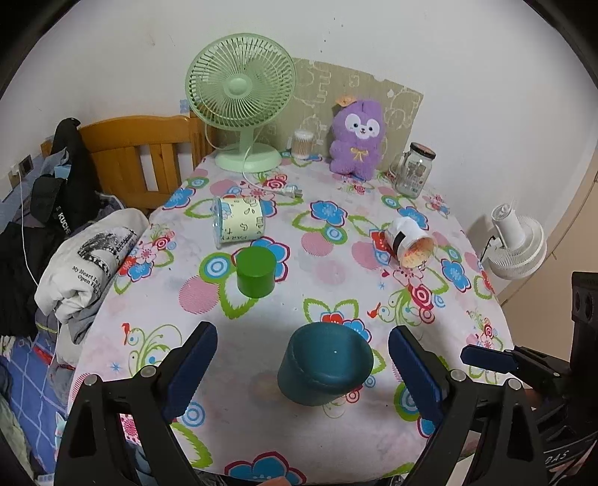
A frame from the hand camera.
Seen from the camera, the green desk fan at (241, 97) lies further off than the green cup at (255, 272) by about 7.2 cm.
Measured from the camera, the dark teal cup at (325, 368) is 14.1 cm away.
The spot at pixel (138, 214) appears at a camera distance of 55.4 cm.
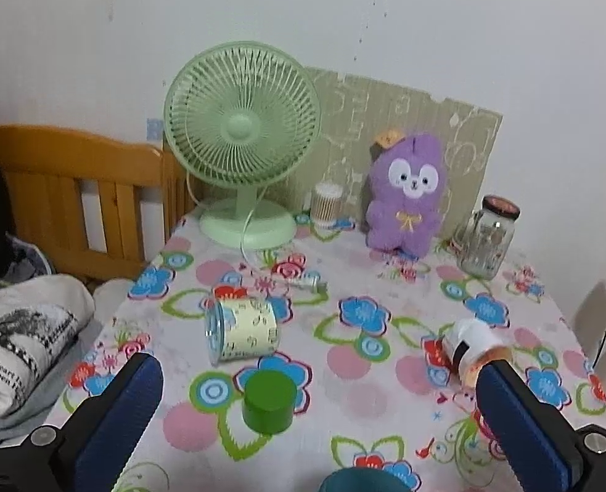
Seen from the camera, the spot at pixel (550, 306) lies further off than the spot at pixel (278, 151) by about 8.3 cm.
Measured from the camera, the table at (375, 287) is 58.1 cm away.
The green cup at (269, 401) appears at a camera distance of 32.7 cm.
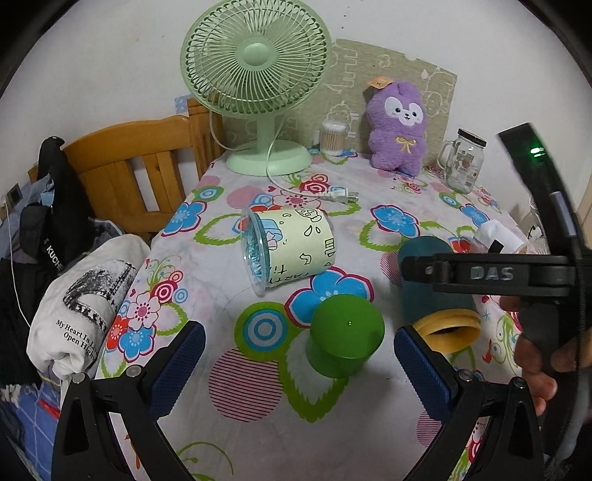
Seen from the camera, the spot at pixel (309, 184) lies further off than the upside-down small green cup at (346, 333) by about 22.9 cm.
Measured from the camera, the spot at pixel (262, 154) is 40.1 cm away.
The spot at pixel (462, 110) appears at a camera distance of 38.4 cm.
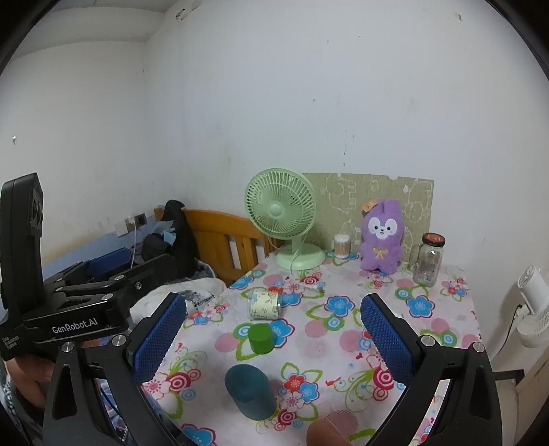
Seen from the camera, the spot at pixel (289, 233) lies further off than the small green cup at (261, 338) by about 24.7 cm.
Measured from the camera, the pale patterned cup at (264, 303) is 45.4 cm away.
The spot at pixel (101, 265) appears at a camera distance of 16.3 cm.
